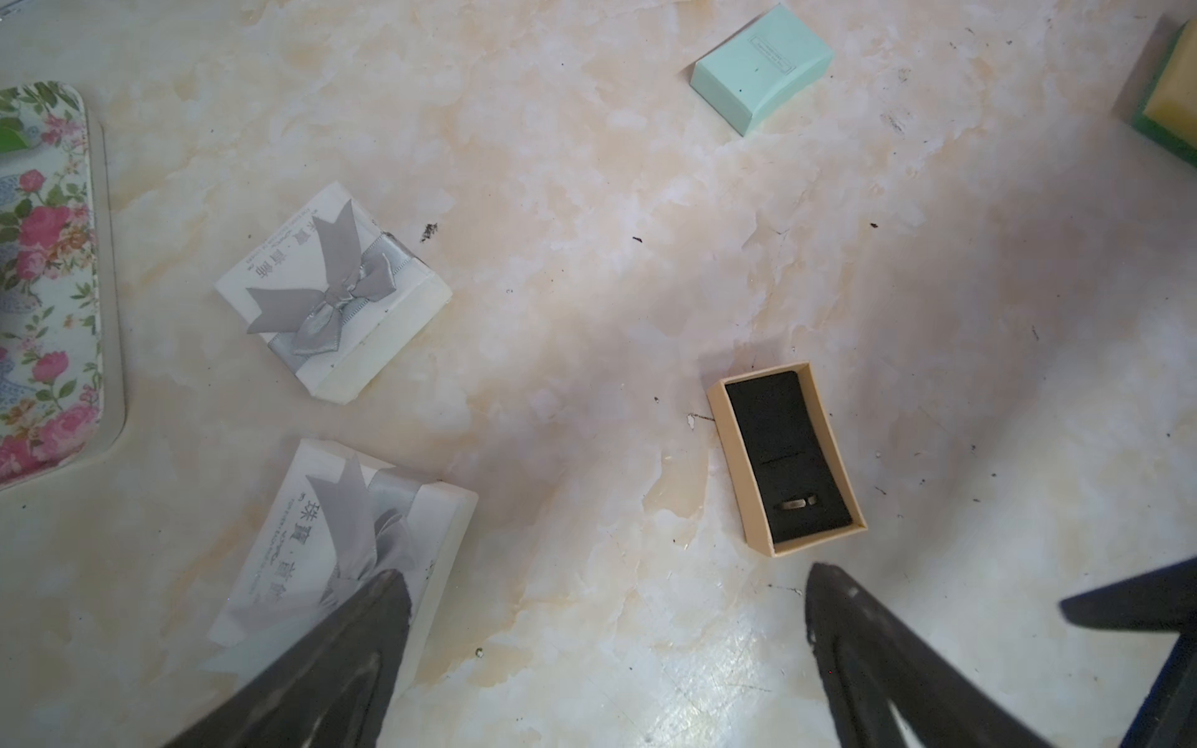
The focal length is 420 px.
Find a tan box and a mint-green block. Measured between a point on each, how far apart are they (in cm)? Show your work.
Tan box: at (795, 455), depth ~ 20.7 cm
Mint-green block: at (775, 58), depth ~ 26.7 cm
Offset across the image ~ 22.5 cm
Depth offset = 26.7 - 20.7 = 6.0 cm
Total distance = sqrt(offset across the image**2 + depth offset**2) = sqrt(22.5**2 + 6.0**2) = 23.3 cm
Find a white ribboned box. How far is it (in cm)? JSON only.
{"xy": [284, 263], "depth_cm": 19.6}
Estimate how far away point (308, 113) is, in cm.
25.9
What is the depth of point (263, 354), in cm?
22.0
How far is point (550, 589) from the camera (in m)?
0.20
